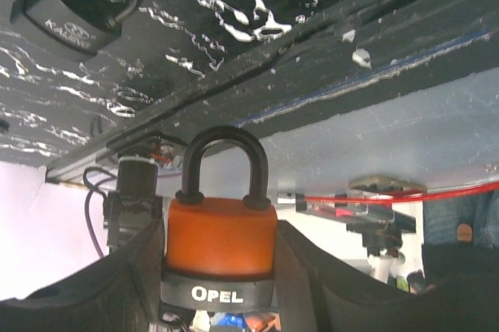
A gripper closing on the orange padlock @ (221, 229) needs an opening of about 42mm.
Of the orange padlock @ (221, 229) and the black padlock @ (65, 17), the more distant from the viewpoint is the black padlock.
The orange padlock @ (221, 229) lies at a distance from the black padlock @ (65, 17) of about 183mm.
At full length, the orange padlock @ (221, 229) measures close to 72mm.
